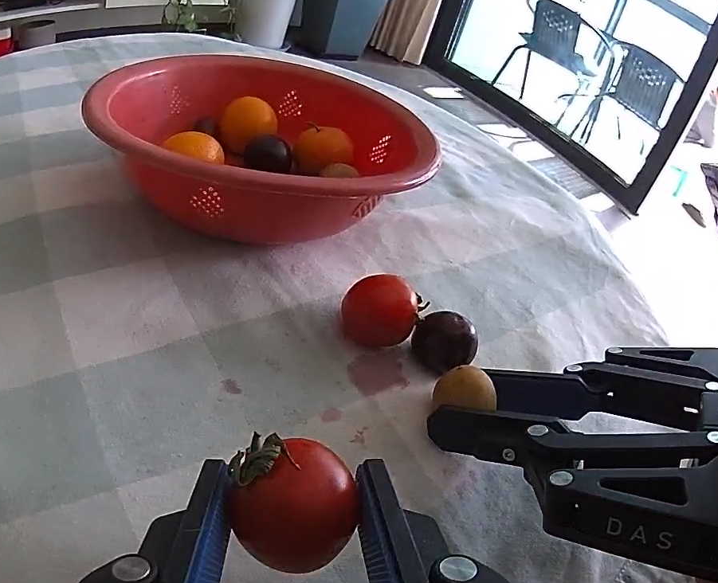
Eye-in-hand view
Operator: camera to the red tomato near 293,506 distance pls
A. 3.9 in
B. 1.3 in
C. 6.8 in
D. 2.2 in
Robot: A.
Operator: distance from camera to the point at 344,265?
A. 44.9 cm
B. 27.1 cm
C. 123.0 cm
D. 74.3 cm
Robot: B.
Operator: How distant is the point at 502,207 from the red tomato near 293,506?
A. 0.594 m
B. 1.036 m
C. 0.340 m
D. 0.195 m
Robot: C.
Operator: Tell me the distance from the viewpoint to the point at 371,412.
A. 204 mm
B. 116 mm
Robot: A.
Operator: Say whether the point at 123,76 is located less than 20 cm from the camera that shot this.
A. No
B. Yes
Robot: A.
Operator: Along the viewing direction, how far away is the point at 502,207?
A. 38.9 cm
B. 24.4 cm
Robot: A.
